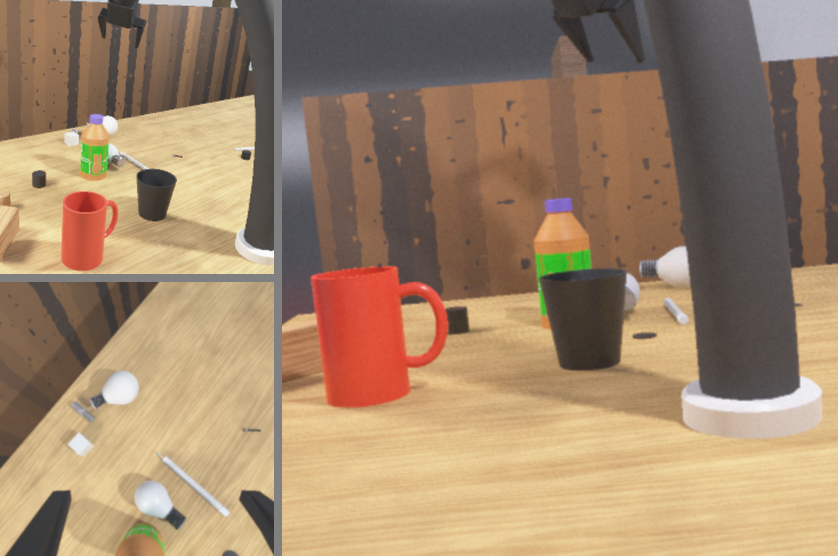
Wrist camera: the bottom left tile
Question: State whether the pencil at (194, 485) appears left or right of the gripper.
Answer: Right.

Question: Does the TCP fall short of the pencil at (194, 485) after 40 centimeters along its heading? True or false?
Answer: False.

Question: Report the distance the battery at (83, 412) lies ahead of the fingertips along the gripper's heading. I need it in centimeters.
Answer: About 32 centimeters.

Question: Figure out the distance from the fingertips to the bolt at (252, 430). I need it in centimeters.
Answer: About 34 centimeters.

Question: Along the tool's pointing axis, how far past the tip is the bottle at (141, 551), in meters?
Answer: About 0.10 meters.

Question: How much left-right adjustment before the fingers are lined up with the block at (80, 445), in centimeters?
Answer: Left by 8 centimeters.

